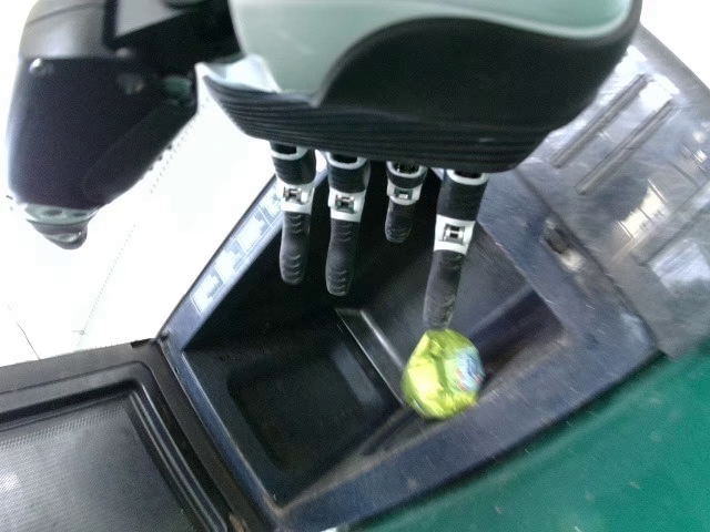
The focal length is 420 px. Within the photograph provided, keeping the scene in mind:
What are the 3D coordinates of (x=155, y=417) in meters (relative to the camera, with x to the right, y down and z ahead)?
(-0.186, 0.126, 0.309)

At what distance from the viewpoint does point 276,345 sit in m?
0.45

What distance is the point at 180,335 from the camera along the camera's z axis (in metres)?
0.35

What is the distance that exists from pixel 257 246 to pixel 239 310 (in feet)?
0.28

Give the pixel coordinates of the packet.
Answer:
[443,376]

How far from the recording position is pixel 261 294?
0.37 m

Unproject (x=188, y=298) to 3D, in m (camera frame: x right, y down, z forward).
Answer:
(-0.166, 0.028, 0.343)

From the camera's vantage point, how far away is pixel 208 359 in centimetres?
36.8

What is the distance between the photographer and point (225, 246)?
12.67 inches

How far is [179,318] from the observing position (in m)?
0.35

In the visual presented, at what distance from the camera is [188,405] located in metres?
0.34

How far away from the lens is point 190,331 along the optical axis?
345 millimetres
